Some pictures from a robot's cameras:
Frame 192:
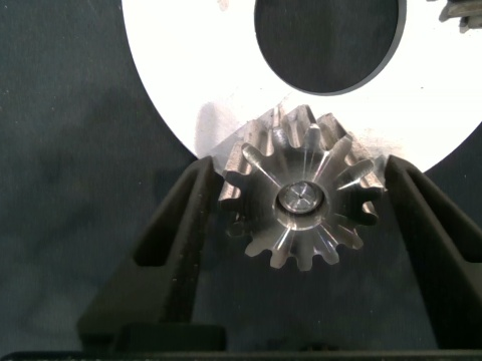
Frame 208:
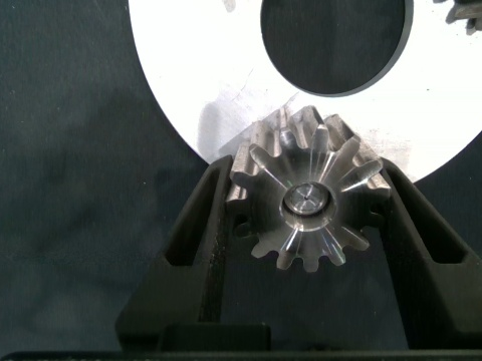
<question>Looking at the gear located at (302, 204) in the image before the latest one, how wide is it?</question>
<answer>The width across the gear located at (302, 204) in the image before the latest one works out to 5.0 centimeters.</answer>
